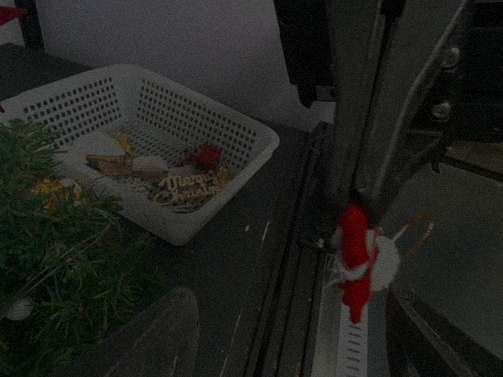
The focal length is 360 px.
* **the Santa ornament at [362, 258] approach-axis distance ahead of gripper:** 0.9 centimeters.
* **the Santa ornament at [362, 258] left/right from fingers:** Right: 1.9 centimeters.
